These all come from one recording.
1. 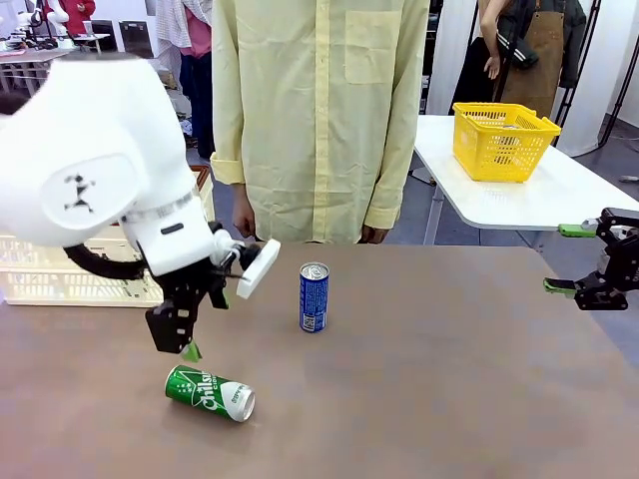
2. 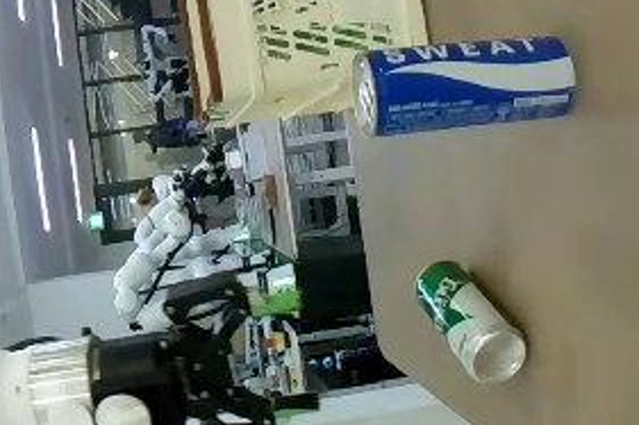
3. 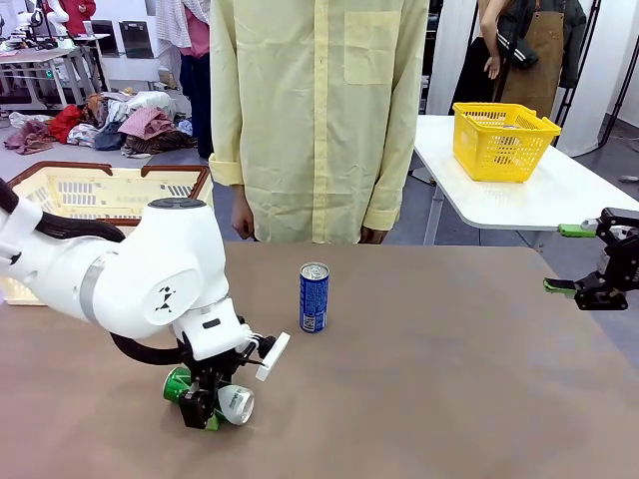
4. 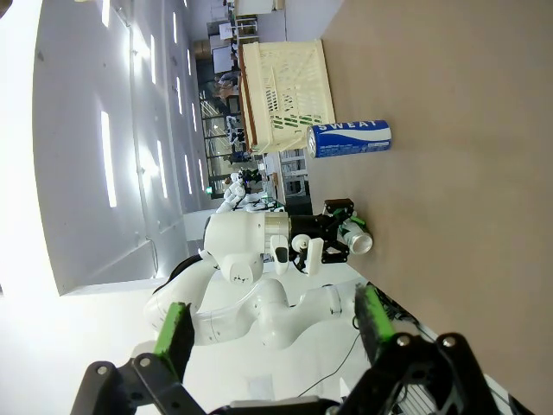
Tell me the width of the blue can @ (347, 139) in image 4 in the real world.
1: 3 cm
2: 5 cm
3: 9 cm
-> 2
